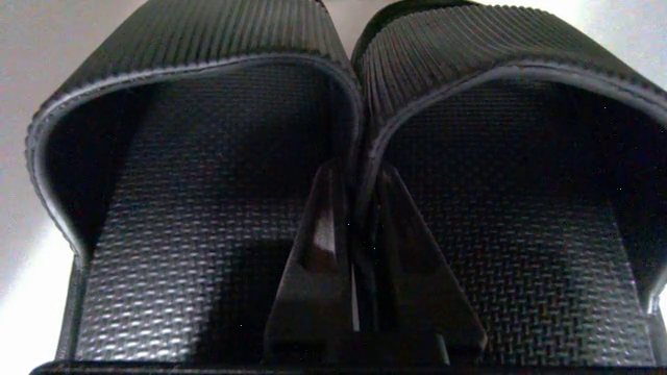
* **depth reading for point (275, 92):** 19.3 cm
